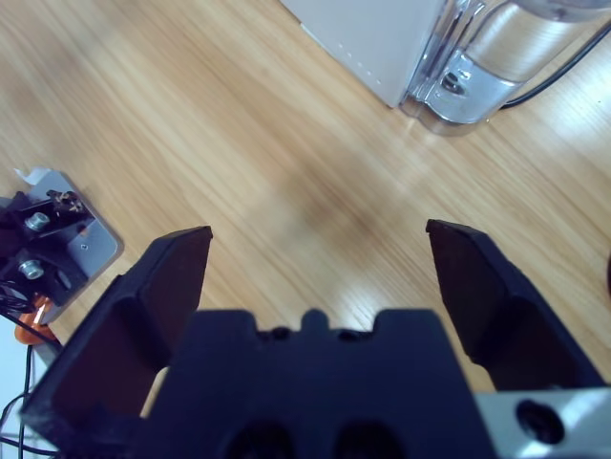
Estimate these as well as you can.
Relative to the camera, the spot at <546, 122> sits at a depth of 25.8 cm.
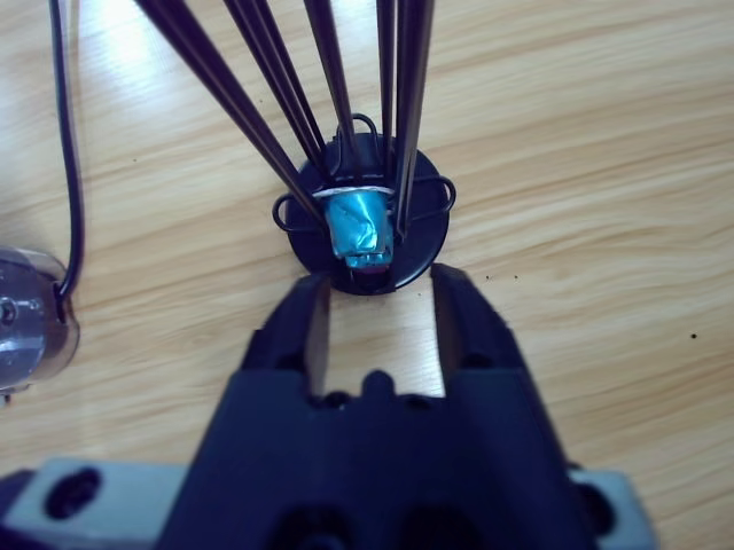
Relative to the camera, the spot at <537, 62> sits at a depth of 24.4 cm.
